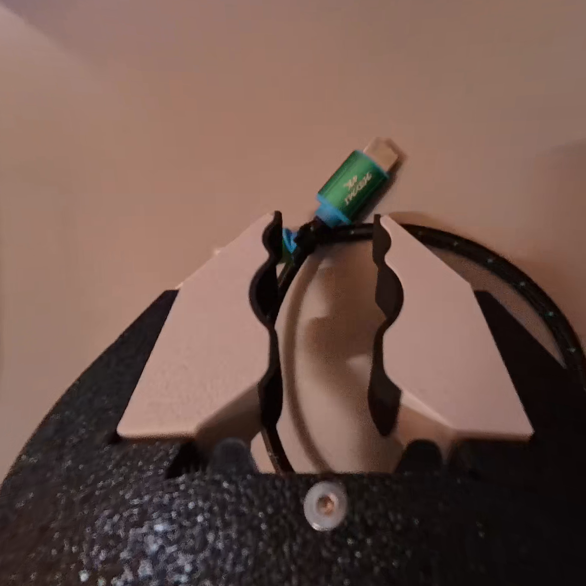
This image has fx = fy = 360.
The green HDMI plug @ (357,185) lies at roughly 5.8 inches from the camera.
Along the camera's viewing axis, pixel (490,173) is 5.4 inches out.
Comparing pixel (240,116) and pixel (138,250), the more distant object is pixel (138,250).
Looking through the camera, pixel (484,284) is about 5.6 inches away.
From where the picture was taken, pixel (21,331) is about 10.1 inches away.
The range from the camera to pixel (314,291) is 6.8 inches.
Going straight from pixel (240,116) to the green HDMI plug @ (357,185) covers 3.2 inches.
